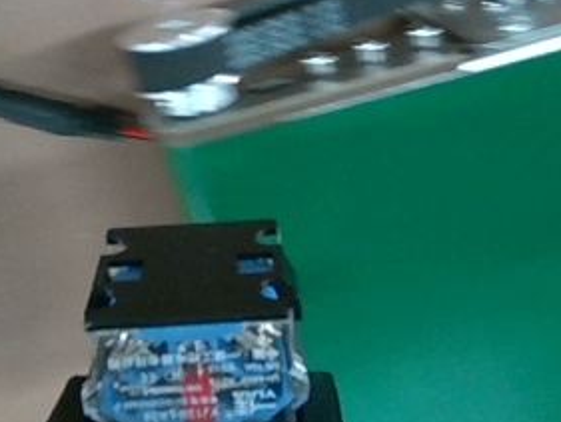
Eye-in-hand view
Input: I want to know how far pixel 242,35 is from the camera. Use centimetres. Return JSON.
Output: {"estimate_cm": 19}
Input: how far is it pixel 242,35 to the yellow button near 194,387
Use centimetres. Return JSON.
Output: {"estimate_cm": 9}
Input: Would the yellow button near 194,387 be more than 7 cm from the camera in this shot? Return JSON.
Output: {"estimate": true}
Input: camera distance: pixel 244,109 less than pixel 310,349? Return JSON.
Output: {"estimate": true}
